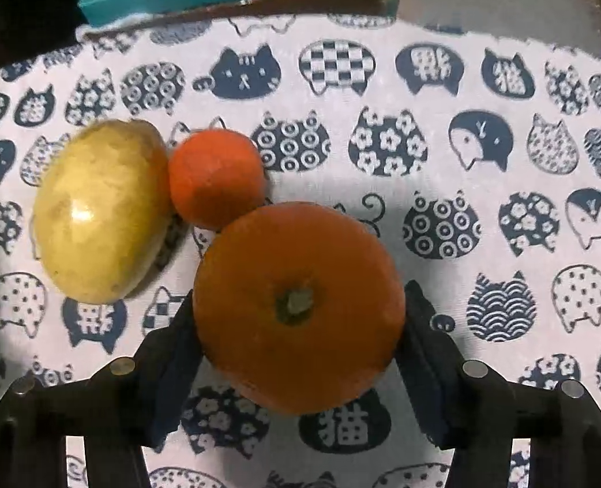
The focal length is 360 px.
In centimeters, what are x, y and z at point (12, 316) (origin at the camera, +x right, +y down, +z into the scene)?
(-16.0, 4.6, 14.8)

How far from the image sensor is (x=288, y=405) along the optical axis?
0.285 ft

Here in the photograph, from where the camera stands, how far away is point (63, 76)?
18.4 cm

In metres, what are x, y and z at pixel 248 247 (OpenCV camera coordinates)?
(-0.013, 0.001, 0.086)

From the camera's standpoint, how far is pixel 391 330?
89 mm

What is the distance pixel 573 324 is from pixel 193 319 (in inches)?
7.12

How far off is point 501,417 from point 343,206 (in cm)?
12.6

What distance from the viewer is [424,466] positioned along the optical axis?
13.1 centimetres

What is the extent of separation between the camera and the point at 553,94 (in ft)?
0.55

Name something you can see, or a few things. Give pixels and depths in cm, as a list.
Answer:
- yellow fruit [100,212]: 11.1 cm
- big orange [300,303]: 7.8 cm

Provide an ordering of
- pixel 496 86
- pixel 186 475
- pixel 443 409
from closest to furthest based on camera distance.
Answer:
pixel 443 409 < pixel 186 475 < pixel 496 86

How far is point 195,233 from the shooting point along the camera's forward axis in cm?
16.8

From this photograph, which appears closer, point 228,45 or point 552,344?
point 552,344

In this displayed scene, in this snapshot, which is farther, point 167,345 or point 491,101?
point 491,101

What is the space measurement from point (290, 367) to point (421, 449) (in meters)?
0.10

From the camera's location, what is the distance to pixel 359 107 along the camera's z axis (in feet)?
0.57

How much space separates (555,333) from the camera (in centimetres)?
14.4

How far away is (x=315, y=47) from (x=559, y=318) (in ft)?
0.65
